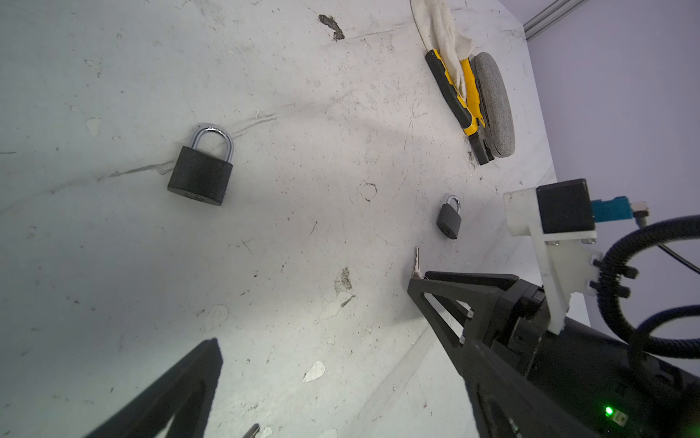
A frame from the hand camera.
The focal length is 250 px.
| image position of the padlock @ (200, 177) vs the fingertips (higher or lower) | higher |
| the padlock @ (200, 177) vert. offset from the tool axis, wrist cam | up: 1.5 in |
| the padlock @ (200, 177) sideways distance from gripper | left: 3.6 in |
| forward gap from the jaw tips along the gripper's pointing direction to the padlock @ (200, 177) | 3.7 in |
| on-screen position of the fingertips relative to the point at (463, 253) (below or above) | below |
